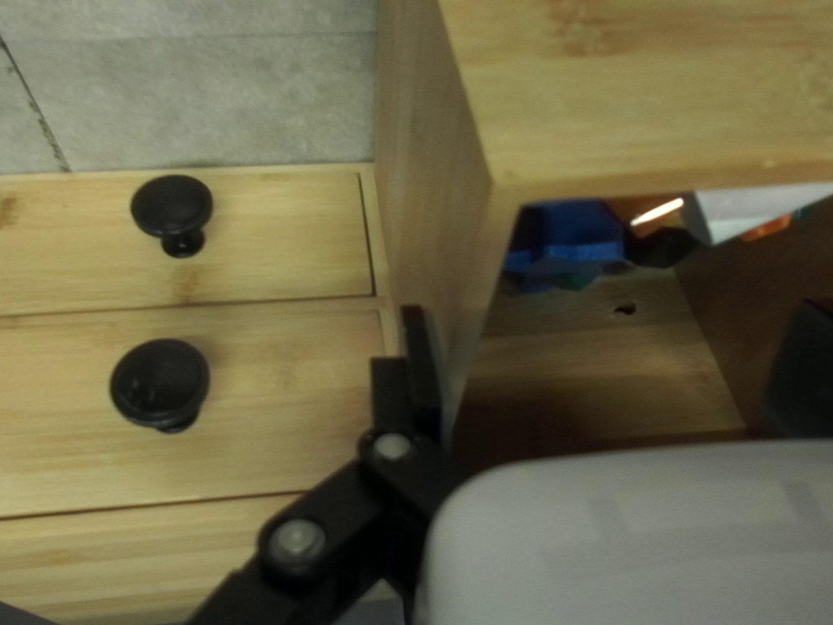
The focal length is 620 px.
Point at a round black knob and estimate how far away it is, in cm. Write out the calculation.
Location: (161, 374)
Opposite edges: (114, 369), (205, 396)
Span in the image = sqrt((205 - 114)**2 + (396 - 369)**2) = 95 px
Actual span ~ 3.0 cm
Depth = focal length * actual span / span in the image = 620 * 3.0 / 95 = 19.6 cm
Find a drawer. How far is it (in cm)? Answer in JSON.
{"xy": [68, 259], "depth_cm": 25.2}
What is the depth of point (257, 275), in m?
0.253
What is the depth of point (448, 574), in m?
0.071
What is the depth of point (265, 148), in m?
0.280
